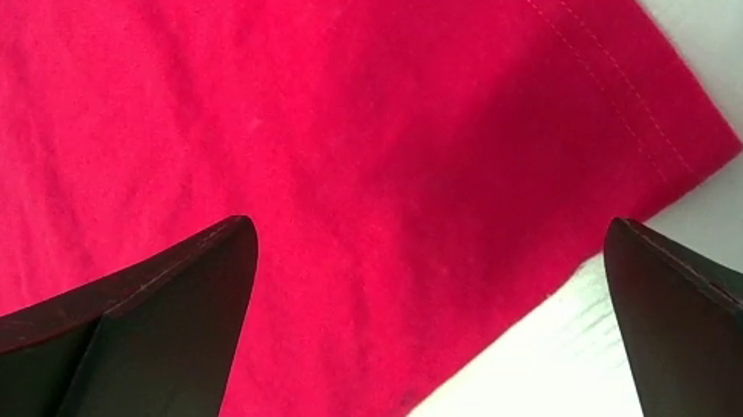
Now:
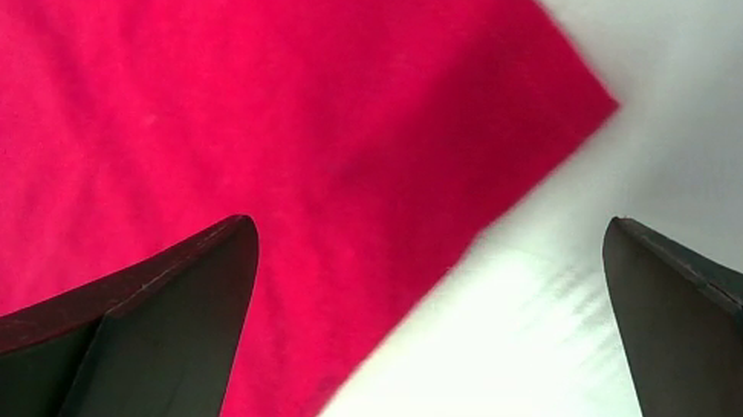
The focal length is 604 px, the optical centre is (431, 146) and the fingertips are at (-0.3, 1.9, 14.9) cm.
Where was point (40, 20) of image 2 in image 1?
[157, 20]
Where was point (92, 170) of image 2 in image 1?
[192, 168]
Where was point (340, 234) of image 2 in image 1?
[435, 250]
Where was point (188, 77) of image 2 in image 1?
[297, 85]
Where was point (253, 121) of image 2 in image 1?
[357, 132]
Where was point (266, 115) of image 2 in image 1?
[371, 127]
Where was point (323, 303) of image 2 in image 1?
[413, 317]
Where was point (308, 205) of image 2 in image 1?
[404, 218]
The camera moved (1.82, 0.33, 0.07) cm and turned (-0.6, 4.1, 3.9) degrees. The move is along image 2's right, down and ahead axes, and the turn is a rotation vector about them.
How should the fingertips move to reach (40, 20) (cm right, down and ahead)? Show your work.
Match in image 1: (157, 20)
Lens distortion: small
With the camera's turn undone = (157, 20) rotated by (0.6, -4.1, -3.9) degrees = (94, 30)
Shift in x = 94 - 40 = 54 px
Pixels from centre = 94 - 431 = -337 px
Depth = (focal length * move right - pixels from centre * move ahead) / shift = (604 * 1.82 - (-337) * 0.07) / 54 = (1099.28 - (-23.59)) / 54 = 1122.87 / 54 = 20.8 cm
Right of the camera ~ -13.7 cm
Down from the camera ~ -4.4 cm
Offset = (right, down, depth) - fingertips = (-13.7, -4.4, 20.8) - (-0.3, 1.9, 14.9) = (-13.4, -6.3, 5.9) cm
If I closed now, would that point be between the fingertips? no
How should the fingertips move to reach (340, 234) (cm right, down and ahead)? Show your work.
Match in image 1: (435, 250)
Lens distortion: small
With the camera's turn undone = (435, 250) rotated by (0.6, -4.1, -3.9) degrees = (399, 245)
Shift in x = 399 - 340 = 59 px
Pixels from centre = 399 - 431 = -32 px
Depth = (focal length * move right - pixels from centre * move ahead) / shift = (604 * 1.82 - (-32) * 0.07) / 59 = (1099.28 - (-2.24)) / 59 = 1101.52 / 59 = 18.7 cm
Right of the camera = (x - centre x) * depth / focal length = (340 - 431) * 18.7 / 604 = -2.8 cm
Down from the camera = (y - centre y) * depth / focal length = (234 - 146) * 18.7 / 604 = 2.7 cm
Offset = (right, down, depth) - fingertips = (-2.8, 2.7, 18.7) - (-0.3, 1.9, 14.9) = (-2.5, 0.8, 3.8) cm
If I closed now, would that point be between the fingertips? no
